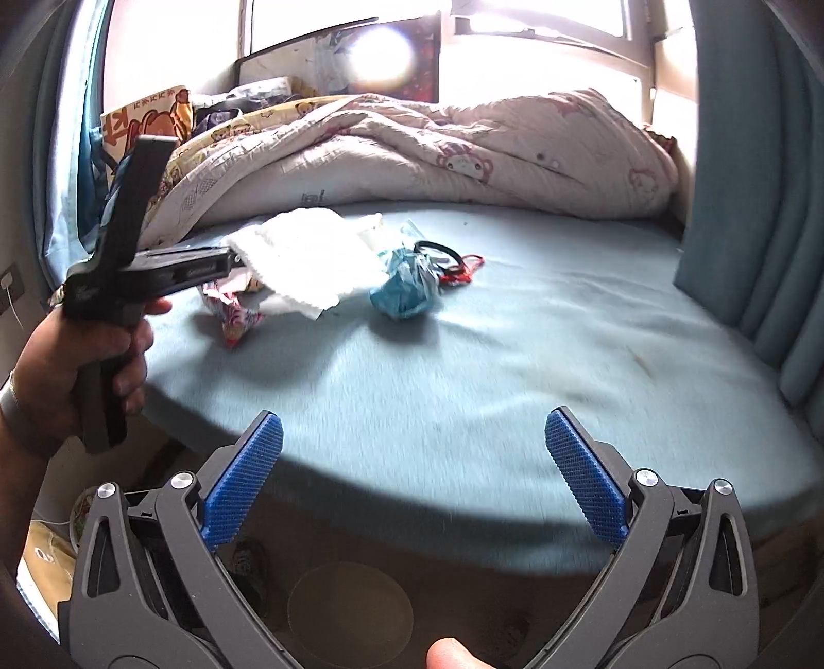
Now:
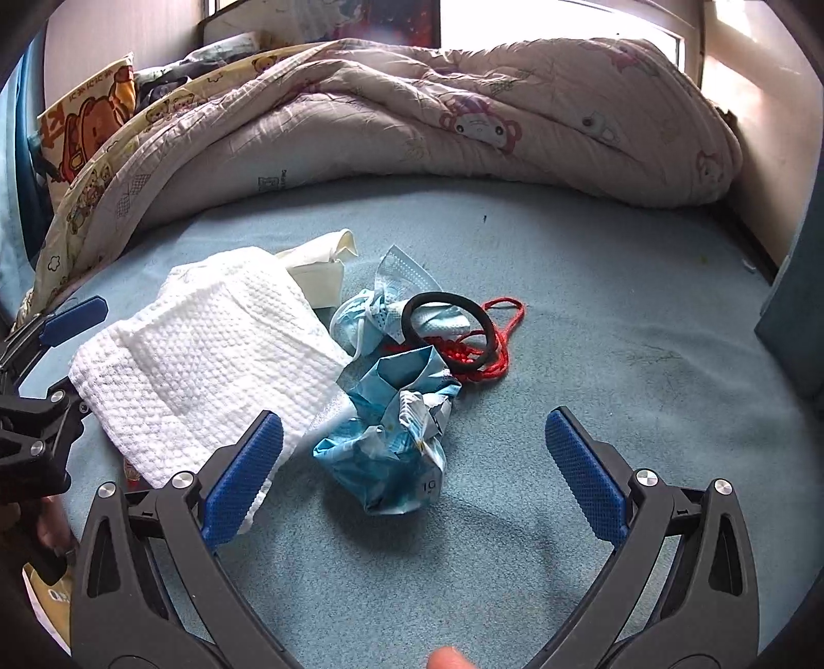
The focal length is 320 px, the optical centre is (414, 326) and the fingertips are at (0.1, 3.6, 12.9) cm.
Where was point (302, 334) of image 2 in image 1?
[351, 271]
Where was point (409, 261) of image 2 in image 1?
[417, 230]
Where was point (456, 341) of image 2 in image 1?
[442, 268]
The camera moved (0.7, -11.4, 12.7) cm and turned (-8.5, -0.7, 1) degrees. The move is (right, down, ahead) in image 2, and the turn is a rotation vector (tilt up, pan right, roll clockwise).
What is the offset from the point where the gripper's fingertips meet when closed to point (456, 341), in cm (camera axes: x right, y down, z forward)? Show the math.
In image 1: (442, 268)
Lens distortion: small
With the camera's turn undone = (442, 268) rotated by (8.5, 0.7, -1) degrees = (446, 217)
Shift in y = 217 - 341 = -124 px
Pixels from centre = 217 - 326 = -109 px
Depth = (focal length · move down - pixels from centre · move ahead) / shift = (320 · (-11.4) - (-109) · 12.7) / (-124) = (-3648 - (-1384.3)) / (-124) = -2263.7 / (-124) = 18.3 cm
Right of the camera = (x - centre x) · depth / focal length = (456 - 414) · 18.3 / 320 = 2.4 cm
Down from the camera = (y - centre y) · depth / focal length = (341 - 326) · 18.3 / 320 = 0.9 cm
Offset = (right, down, depth) - fingertips = (2.4, 0.9, 18.3) - (0.1, 3.6, 12.9) = (2.3, -2.7, 5.4) cm
If I closed now, would that point be between the fingertips? no
